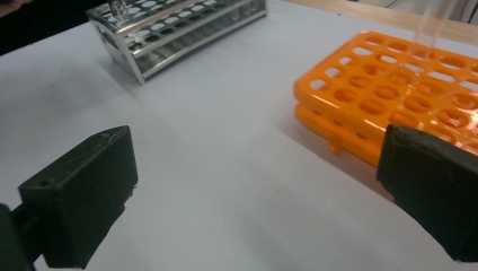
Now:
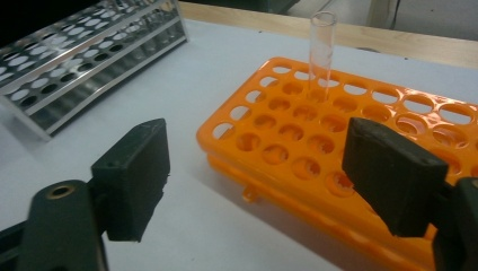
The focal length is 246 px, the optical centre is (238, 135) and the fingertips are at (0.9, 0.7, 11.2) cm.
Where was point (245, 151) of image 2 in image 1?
[343, 102]
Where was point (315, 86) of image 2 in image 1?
[410, 58]
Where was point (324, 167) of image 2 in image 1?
[422, 122]
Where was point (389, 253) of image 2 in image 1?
out of view
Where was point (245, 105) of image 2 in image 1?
[339, 67]
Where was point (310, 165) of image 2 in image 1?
[407, 120]
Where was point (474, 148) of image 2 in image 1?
out of view
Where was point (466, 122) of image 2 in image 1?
out of view
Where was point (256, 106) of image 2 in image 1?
[350, 69]
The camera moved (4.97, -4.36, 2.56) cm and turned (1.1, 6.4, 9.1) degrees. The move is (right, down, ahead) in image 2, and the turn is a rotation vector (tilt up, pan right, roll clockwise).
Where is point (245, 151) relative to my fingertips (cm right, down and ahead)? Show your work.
Match in image 1: (343, 102)
Lens distortion: small
Corrected for the turn = (343, 102) rotated by (-1.1, -6.4, -9.1) degrees = (306, 95)
Shift in x = 306 - 245 = 61 px
Pixels from centre = 306 - 238 = 68 px
Depth = (focal length × move right - pixels from centre × move ahead) / shift = (246 × 4.97 - 68 × 2.56) / 61 = (1222.62 - 174.08) / 61 = 1048.54 / 61 = 17.2 cm
Right of the camera = (x - centre x) × depth / focal length = (245 - 238) × 17.2 / 246 = 0.5 cm
Down from the camera = (y - centre y) × depth / focal length = (151 - 135) × 17.2 / 246 = 1.1 cm
From the fingertips = (right, down, depth) - fingertips = (0.5, 1.1, 17.2) - (0.9, 0.7, 11.2) = (-0.4, 0.4, 6.0) cm
Between the fingers? no
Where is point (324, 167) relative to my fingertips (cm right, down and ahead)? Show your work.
Match in image 1: (422, 122)
Lens distortion: small
Corrected for the turn = (422, 122) rotated by (-1.1, -6.4, -9.1) degrees = (379, 103)
Shift in y = 103 - 167 = -64 px
Pixels from centre = 103 - 135 = -32 px
Depth = (focal length × move down - pixels from centre × move ahead) / shift = (246 × (-4.36) - (-32) × 2.56) / (-64) = (-1072.56 - (-81.92)) / (-64) = -990.64 / (-64) = 15.5 cm
Right of the camera = (x - centre x) × depth / focal length = (324 - 238) × 15.5 / 246 = 5.4 cm
Down from the camera = (y - centre y) × depth / focal length = (167 - 135) × 15.5 / 246 = 2.0 cm
From the fingertips = (right, down, depth) - fingertips = (5.4, 2.0, 15.5) - (0.9, 0.7, 11.2) = (4.5, 1.3, 4.3) cm
Between the fingers? no
